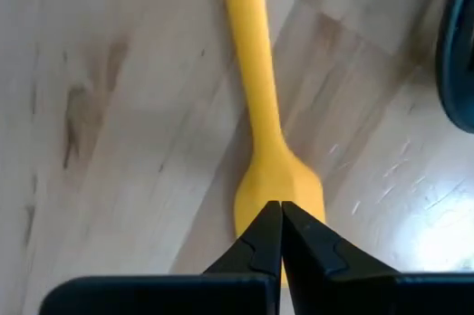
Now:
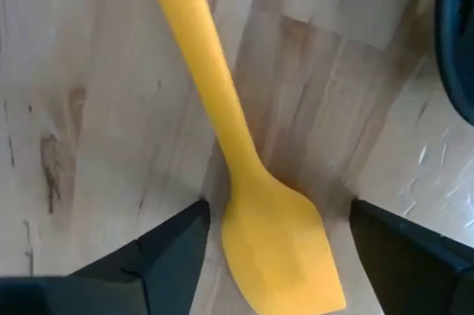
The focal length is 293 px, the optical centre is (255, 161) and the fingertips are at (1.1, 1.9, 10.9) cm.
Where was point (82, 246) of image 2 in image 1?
[91, 206]
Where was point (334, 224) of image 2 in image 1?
[333, 196]
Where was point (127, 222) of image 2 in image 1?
[144, 185]
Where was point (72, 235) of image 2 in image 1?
[82, 194]
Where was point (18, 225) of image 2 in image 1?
[26, 177]
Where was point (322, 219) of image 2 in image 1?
[323, 192]
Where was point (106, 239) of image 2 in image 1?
[118, 201]
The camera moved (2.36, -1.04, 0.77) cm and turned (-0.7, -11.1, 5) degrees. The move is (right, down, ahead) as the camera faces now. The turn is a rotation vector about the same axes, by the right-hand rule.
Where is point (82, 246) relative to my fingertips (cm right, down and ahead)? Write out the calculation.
Same point in image 1: (91, 206)
Lens distortion: small
Corrected for the turn = (91, 206) rotated by (0.7, 11.1, -5) degrees = (163, 209)
Parallax in x = 163 - 82 = 81 px
Pixels from centre = 163 - 255 = -92 px
Depth = (focal length × move right - pixels from centre × move ahead) / parallax = (293 × 2.36 - (-92) × 0.77) / 81 = (691.48 - (-70.84)) / 81 = 762.32 / 81 = 9.4 cm
Right of the camera = (x - centre x) × depth / focal length = (82 - 255) × 9.4 / 293 = -5.6 cm
Down from the camera = (y - centre y) × depth / focal length = (246 - 161) × 9.4 / 293 = 2.7 cm
From the fingertips = (right, down, depth) - fingertips = (-5.6, 2.7, 9.4) - (1.1, 1.9, 10.9) = (-6.7, 0.8, -1.5) cm
Would the fingertips close on that exact spot? no
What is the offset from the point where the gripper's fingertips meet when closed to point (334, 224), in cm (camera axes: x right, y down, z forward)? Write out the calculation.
Same point in image 1: (333, 196)
Lens distortion: small
Corrected for the turn = (333, 196) rotated by (0.7, 11.1, -5) degrees = (401, 185)
Parallax in x = 401 - 334 = 67 px
Pixels from centre = 401 - 255 = 146 px
Depth = (focal length × move right - pixels from centre × move ahead) / parallax = (293 × 2.36 - 146 × 0.77) / 67 = (691.48 - 112.42) / 67 = 579.06 / 67 = 8.6 cm
Right of the camera = (x - centre x) × depth / focal length = (334 - 255) × 8.6 / 293 = 2.3 cm
Down from the camera = (y - centre y) × depth / focal length = (224 - 161) × 8.6 / 293 = 1.8 cm
From the fingertips = (right, down, depth) - fingertips = (2.3, 1.8, 8.6) - (1.1, 1.9, 10.9) = (1.2, -0.1, -2.3) cm
Would the fingertips close on that exact spot? yes
